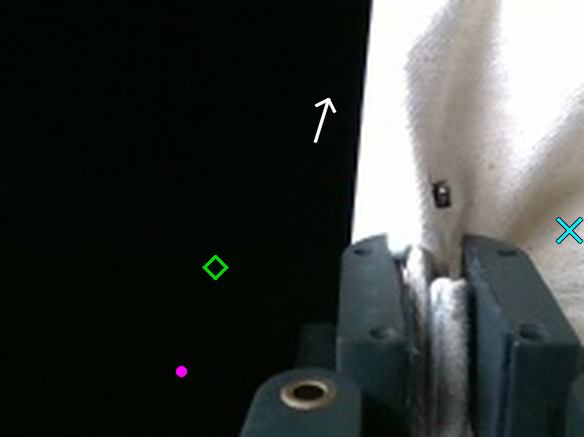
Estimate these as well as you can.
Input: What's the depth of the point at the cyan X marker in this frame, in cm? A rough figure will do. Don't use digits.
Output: eighteen centimetres
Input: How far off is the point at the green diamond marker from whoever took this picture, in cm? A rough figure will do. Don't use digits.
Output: one hundred thirty-four centimetres
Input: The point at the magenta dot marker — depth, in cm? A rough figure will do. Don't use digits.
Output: one hundred thirty-one centimetres
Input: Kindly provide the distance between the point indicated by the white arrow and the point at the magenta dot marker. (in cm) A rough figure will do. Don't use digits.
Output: sixty-five centimetres
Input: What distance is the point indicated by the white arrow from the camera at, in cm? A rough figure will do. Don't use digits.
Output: one hundred forty-seven centimetres
